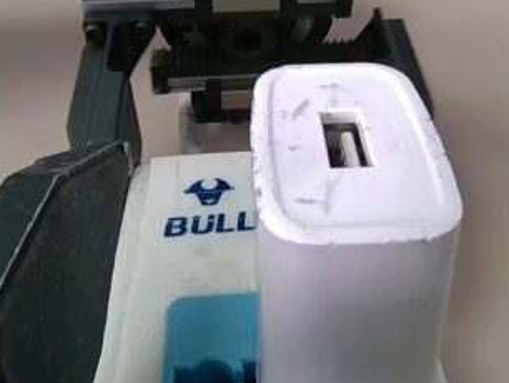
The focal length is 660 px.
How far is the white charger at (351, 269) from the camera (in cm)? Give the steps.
True size ≈ 2.2 cm
Edges: (259, 272), (450, 266)
Size in the image = sqrt((450 - 259)^2 + (272 - 266)^2) = 191 px
Distance from the camera = focal length * true size / size in the image = 660 * 2.2 / 191 = 7.6 cm
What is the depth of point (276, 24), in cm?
20.2
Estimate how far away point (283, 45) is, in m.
0.21
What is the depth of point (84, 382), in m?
0.08
